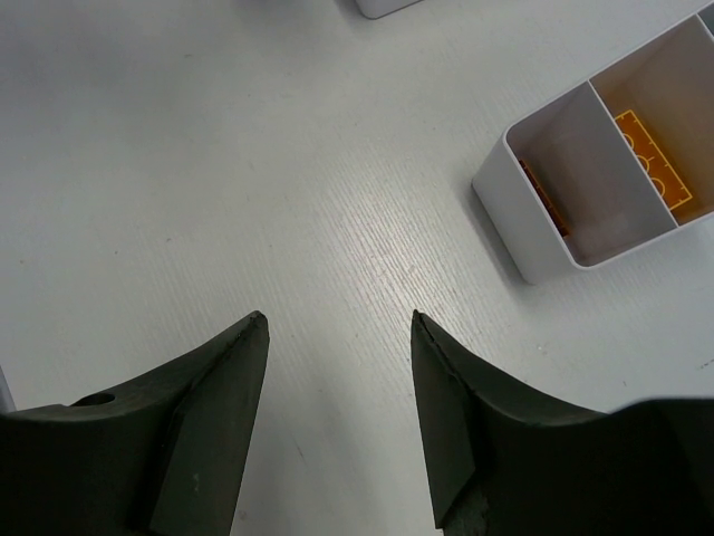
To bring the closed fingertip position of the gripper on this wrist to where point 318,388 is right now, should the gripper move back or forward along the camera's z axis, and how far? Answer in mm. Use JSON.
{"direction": "forward", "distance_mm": 144}

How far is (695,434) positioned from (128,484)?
6.7 centimetres

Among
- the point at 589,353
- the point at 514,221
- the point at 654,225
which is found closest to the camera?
the point at 654,225

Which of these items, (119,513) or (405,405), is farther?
(405,405)

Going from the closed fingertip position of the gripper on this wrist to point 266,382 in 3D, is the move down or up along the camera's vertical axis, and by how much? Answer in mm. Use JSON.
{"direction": "down", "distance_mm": 56}

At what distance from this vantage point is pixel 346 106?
0.328 m

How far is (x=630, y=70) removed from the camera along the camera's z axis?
25.0 cm

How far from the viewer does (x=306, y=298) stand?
303 mm

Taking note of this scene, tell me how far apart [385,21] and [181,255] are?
0.238 meters

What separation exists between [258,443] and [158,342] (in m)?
0.096

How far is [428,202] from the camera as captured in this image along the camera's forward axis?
0.317 metres

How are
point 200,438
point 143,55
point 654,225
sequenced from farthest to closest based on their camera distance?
point 143,55, point 654,225, point 200,438

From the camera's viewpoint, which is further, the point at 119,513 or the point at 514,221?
the point at 514,221

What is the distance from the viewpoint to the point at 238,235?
0.309 meters

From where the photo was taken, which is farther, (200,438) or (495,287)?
(495,287)

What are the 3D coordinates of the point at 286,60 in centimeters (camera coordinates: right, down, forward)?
(-5.5, -16.4, 33.3)

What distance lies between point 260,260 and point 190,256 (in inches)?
1.95

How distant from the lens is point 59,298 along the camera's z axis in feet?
0.982

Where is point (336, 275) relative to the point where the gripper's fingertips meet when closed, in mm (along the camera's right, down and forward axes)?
(-8, -16, 157)

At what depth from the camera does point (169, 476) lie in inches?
2.83

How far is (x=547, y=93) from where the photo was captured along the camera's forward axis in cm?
33.3

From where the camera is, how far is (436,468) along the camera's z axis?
0.342 ft

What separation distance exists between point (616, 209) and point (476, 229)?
0.089 m

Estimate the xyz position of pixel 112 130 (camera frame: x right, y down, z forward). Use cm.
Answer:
(-18.2, -10.7, 32.1)

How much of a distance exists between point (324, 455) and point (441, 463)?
20.6 cm

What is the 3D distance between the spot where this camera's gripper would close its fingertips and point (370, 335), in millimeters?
153

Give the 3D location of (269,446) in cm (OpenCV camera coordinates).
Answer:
(-5.8, 11.3, 28.6)
